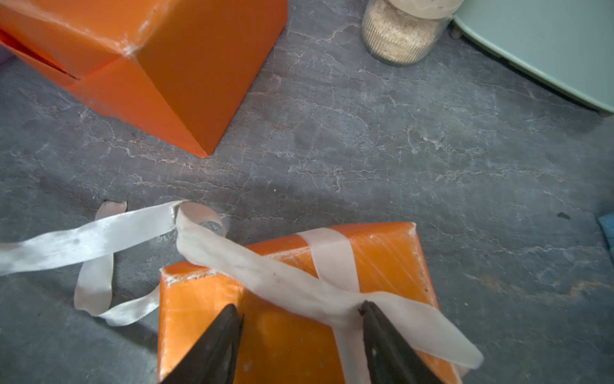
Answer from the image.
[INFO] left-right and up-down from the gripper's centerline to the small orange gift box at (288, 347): left: 0.6 cm, then down: 1.0 cm
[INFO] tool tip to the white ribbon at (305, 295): 1.0 cm
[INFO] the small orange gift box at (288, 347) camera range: 9.2 cm
